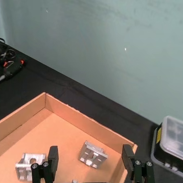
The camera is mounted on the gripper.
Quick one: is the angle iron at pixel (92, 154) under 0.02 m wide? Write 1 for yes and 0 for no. 0
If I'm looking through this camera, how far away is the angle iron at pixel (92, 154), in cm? 23.8
